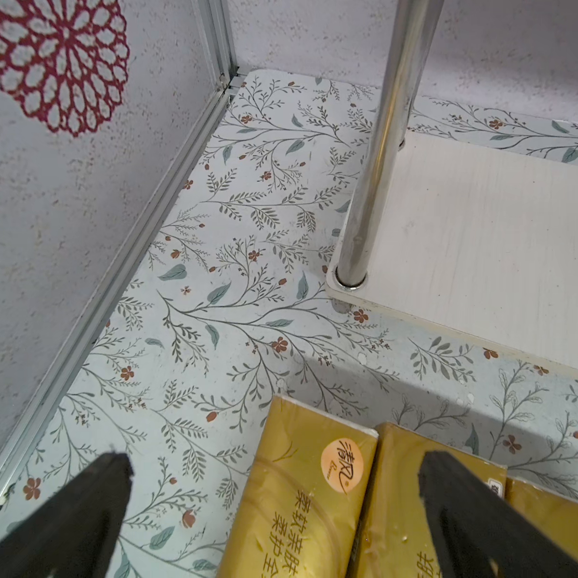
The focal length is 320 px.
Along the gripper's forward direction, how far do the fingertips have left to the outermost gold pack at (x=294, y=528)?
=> 58 millimeters
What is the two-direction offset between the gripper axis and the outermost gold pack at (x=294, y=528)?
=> 7 millimeters to the right, 137 millimeters down
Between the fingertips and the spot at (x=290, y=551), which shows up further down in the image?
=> the spot at (x=290, y=551)
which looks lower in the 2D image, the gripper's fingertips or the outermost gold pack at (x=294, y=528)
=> the outermost gold pack at (x=294, y=528)
